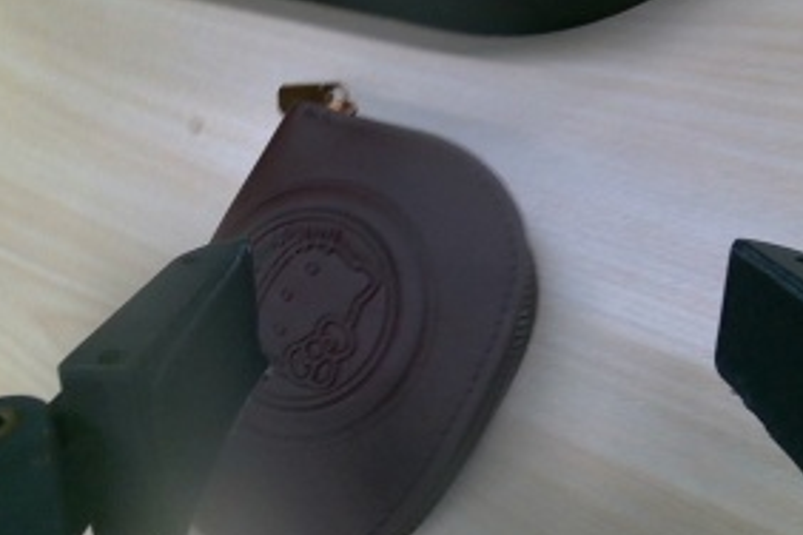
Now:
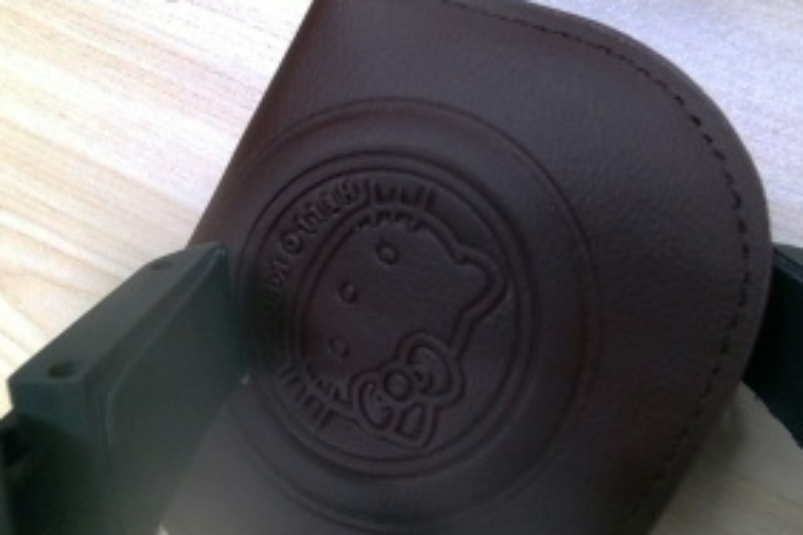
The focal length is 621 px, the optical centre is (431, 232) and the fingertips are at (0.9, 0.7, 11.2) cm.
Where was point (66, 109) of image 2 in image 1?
[114, 202]
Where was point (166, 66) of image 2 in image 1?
[185, 174]
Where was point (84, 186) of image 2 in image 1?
[117, 254]
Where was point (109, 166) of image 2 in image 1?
[138, 240]
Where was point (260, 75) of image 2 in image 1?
[246, 178]
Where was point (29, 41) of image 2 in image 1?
[96, 159]
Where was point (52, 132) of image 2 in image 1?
[102, 217]
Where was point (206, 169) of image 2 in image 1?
[203, 239]
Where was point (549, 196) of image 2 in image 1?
[405, 230]
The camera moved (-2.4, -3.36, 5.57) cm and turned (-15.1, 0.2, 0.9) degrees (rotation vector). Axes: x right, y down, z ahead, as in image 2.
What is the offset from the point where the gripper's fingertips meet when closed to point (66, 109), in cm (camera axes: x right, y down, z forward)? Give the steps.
Match in image 1: (114, 202)
Lens distortion: small
Without the rotation = (114, 202) rotated by (15.1, -0.2, -0.9) degrees = (94, 37)
Shift in y = 37 - 109 = -72 px
Pixels from centre = 37 - 232 = -195 px
Depth = (focal length * move down - pixels from centre * move ahead) / shift = (621 * (-3.36) - (-195) * 5.57) / (-72) = (-2086.56 - (-1086.15)) / (-72) = -1000.41 / (-72) = 13.9 cm
Right of the camera = (x - centre x) * depth / focal length = (66 - 431) * 13.9 / 621 = -8.2 cm
Down from the camera = (y - centre y) * depth / focal length = (109 - 232) * 13.9 / 621 = -2.8 cm
From the fingertips = (right, down, depth) - fingertips = (-8.2, -2.8, 13.9) - (0.9, 0.7, 11.2) = (-9.1, -3.5, 2.7) cm
Between the fingers? no
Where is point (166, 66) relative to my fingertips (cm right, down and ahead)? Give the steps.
Match in image 1: (185, 174)
Lens distortion: small
Without the rotation = (185, 174) rotated by (15.1, -0.2, -0.9) degrees = (165, 5)
Shift in y = 5 - 66 = -61 px
Pixels from centre = 5 - 232 = -227 px
Depth = (focal length * move down - pixels from centre * move ahead) / shift = (621 * (-3.36) - (-227) * 5.57) / (-61) = (-2086.56 - (-1264.39)) / (-61) = -822.17 / (-61) = 13.5 cm
Right of the camera = (x - centre x) * depth / focal length = (166 - 431) * 13.5 / 621 = -5.8 cm
Down from the camera = (y - centre y) * depth / focal length = (66 - 232) * 13.5 / 621 = -3.6 cm
From the fingertips = (right, down, depth) - fingertips = (-5.8, -3.6, 13.5) - (0.9, 0.7, 11.2) = (-6.7, -4.3, 2.3) cm
Between the fingers? no
